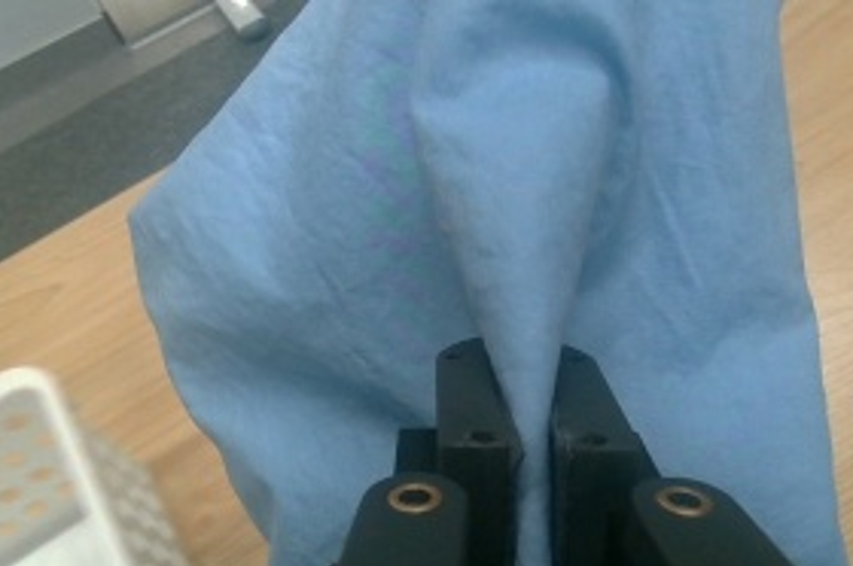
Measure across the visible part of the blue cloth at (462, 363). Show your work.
Physical size ≈ 12.4 cm
Edge pixels: (184, 397), (813, 321)
Apparent size = √((813 - 184)² + (397 - 321)²) = 634 px
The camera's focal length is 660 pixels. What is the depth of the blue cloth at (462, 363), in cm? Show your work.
Depth = focal length × physical size / apparent size = 660 × 12.4 / 634 = 12.9 cm
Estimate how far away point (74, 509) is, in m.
0.276
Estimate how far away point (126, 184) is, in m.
1.279
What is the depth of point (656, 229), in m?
0.131
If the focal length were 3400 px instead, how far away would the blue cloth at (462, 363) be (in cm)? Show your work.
Depth = focal length × physical size / apparent size = 3400 × 12.4 / 634 = 66.5 cm
